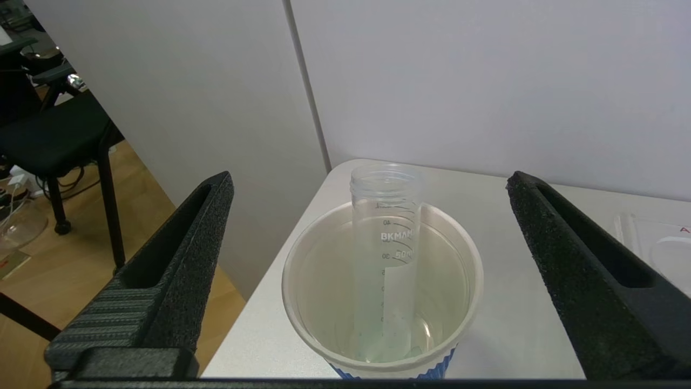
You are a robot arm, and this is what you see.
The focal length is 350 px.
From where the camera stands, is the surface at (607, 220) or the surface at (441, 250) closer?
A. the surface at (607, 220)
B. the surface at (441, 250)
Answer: B.
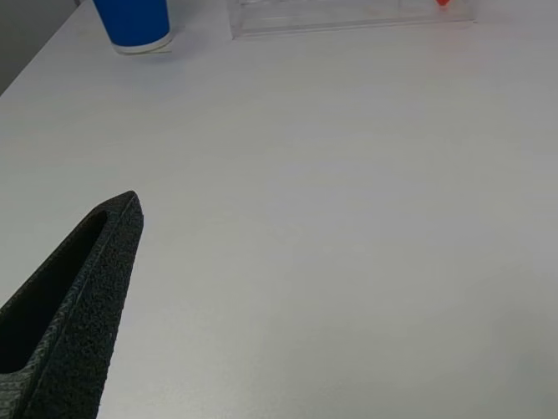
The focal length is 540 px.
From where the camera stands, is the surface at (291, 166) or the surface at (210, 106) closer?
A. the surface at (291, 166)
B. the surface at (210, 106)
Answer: A.
